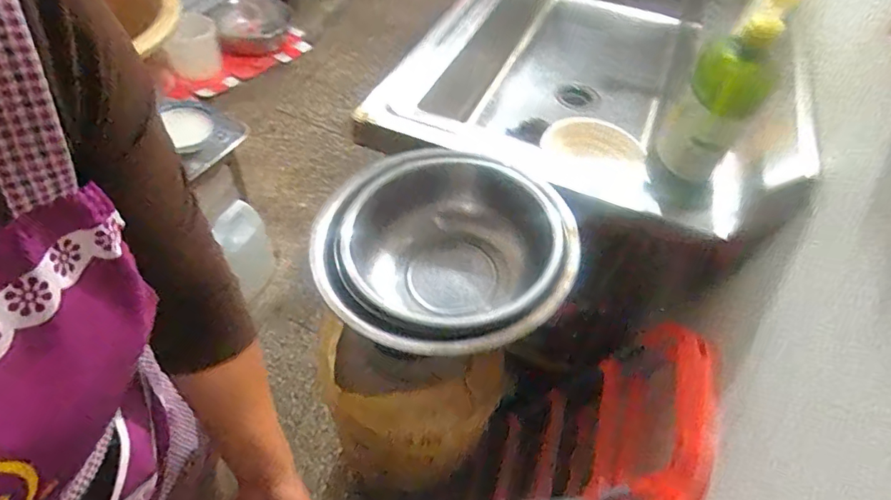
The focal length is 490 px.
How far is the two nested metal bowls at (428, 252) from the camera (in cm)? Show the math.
Endpoints: (308, 252), (581, 252)
Actual span ≈ 34.9 cm
Span in the image = 581 - 308 = 273 px
Depth = focal length × actual span / span in the image = 490 × 34.9 / 273 = 62.6 cm
